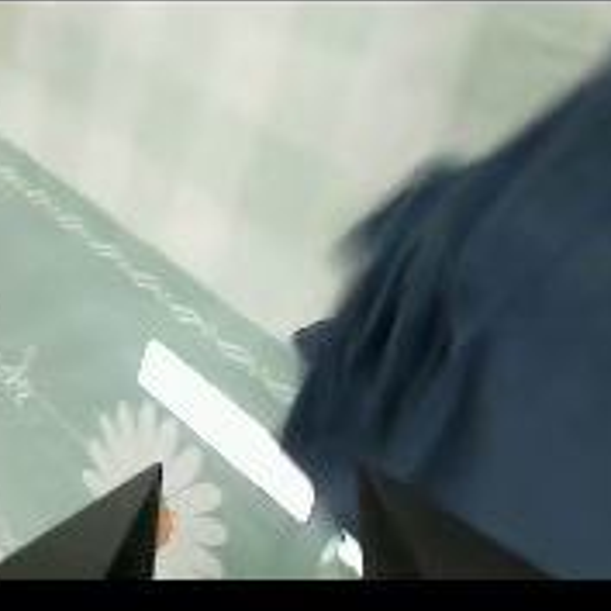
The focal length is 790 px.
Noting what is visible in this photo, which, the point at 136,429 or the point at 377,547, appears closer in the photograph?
the point at 377,547

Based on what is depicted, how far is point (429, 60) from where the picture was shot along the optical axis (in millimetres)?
287

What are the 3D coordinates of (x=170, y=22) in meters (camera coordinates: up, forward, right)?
(0.133, 0.374, -0.063)

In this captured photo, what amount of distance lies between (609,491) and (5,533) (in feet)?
1.380

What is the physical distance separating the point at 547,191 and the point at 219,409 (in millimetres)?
188

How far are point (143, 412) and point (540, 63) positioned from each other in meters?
0.263

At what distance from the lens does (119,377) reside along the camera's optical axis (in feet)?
1.415

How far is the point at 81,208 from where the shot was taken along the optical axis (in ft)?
1.440

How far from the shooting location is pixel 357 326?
1.047ft

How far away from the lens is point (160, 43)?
381mm

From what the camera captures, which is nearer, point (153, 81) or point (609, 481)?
point (609, 481)

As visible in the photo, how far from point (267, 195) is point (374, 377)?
0.093 meters

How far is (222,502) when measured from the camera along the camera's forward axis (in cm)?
38.4

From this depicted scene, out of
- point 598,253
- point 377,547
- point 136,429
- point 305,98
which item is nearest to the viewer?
point 377,547

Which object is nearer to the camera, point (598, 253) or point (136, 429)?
point (598, 253)

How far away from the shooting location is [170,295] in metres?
0.395

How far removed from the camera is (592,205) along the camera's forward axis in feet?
0.837

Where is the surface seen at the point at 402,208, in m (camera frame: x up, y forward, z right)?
(0.036, 0.300, 0.036)

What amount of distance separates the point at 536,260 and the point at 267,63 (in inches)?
5.68

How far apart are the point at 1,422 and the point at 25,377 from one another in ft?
0.159

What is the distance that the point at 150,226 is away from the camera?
401 millimetres

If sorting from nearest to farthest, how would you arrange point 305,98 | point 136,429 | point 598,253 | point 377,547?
point 377,547 → point 598,253 → point 305,98 → point 136,429

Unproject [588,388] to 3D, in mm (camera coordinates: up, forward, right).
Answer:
(-27, 262, 91)
